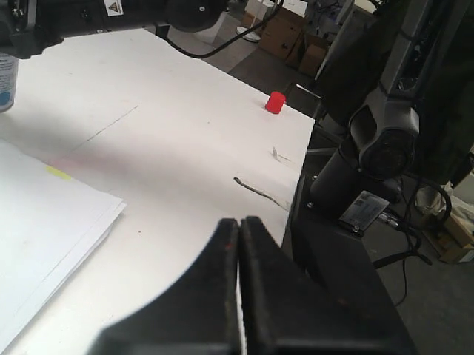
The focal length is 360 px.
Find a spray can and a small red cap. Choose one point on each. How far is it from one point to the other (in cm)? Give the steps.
Spray can: at (10, 68), depth ≈ 40.5 cm
Small red cap: at (277, 99), depth ≈ 74.9 cm
Difference across the image ≈ 33.4 cm
Depth difference = 74.9 − 40.5 = 34.4 cm
Distance = √(difference across the image² + depth difference²) = √(33.4² + 34.4²) = 47.9 cm
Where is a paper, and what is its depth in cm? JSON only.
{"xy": [55, 218], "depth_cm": 38.0}
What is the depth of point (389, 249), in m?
1.876
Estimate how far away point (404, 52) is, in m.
0.404
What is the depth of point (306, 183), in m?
0.567
